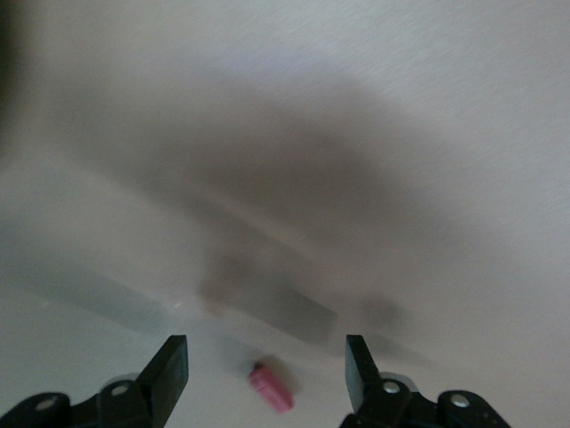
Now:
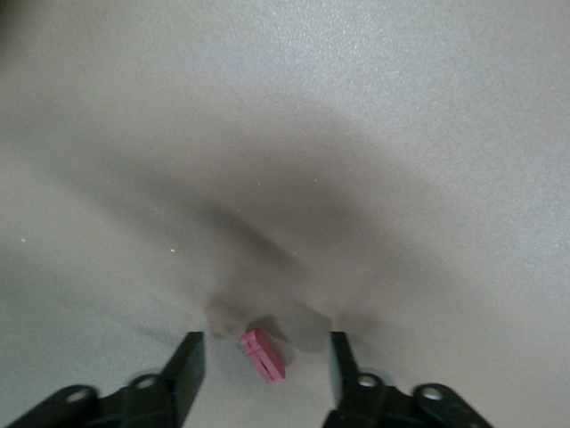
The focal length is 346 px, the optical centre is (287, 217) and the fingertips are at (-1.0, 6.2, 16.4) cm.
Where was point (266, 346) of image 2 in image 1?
[273, 381]
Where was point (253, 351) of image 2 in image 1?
[261, 388]
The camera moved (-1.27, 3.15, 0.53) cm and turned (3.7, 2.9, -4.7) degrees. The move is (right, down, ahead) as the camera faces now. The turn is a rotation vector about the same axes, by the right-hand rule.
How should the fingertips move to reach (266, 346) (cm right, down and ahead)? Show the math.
Same point in image 1: (273, 381)
Lens distortion: small
Without the rotation = (273, 381) rotated by (-3.7, -2.9, 4.7) degrees = (240, 408)
Parallax in y = 408 - 346 = 62 px
Pixels from centre = 408 - 217 = 191 px
Depth = (focal length × move down - pixels from centre × move ahead) / parallax = (346 × 3.15 - 191 × 0.53) / 62 = (1089.9 - 101.23) / 62 = 988.67 / 62 = 15.9 cm
Right of the camera = (x - centre x) × depth / focal length = (266 - 287) × 15.9 / 346 = -1.0 cm
Down from the camera = (y - centre y) × depth / focal length = (346 - 217) × 15.9 / 346 = 5.9 cm
From the fingertips = (right, down, depth) - fingertips = (-1.0, 5.9, 15.9) - (-1.0, 6.2, 16.4) = (0.0, -0.3, -0.5) cm
Between the fingers? yes
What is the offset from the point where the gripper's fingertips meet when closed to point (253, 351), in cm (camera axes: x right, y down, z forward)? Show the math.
Same point in image 1: (261, 388)
Lens distortion: small
Without the rotation = (261, 388) rotated by (-3.7, -2.9, 4.7) degrees = (227, 414)
Parallax in y = 414 - 351 = 63 px
Pixels from centre = 414 - 217 = 197 px
Depth = (focal length × move down - pixels from centre × move ahead) / parallax = (346 × 3.15 - 197 × 0.53) / 63 = (1089.9 - 104.41) / 63 = 985.49 / 63 = 15.6 cm
Right of the camera = (x - centre x) × depth / focal length = (253 - 287) × 15.6 / 346 = -1.5 cm
Down from the camera = (y - centre y) × depth / focal length = (351 - 217) × 15.6 / 346 = 6.0 cm
From the fingertips = (right, down, depth) - fingertips = (-1.5, 6.0, 15.6) - (-1.0, 6.2, 16.4) = (-0.5, -0.2, -0.8) cm
Between the fingers? yes
